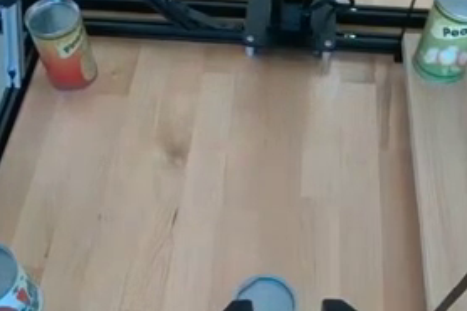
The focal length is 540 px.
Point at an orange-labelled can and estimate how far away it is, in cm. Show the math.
Position in the image: (59, 41)
Endpoints: (39, 51), (87, 35)
Apparent size = sqrt((87 - 39)^2 + (51 - 35)^2) = 51 px
Actual size: about 6.3 cm
Distance from the camera = focal length * actual size / apparent size = 540 * 6.3 / 51 = 66.7 cm
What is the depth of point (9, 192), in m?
0.667
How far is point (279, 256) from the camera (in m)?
0.616
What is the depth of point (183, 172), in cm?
67.6
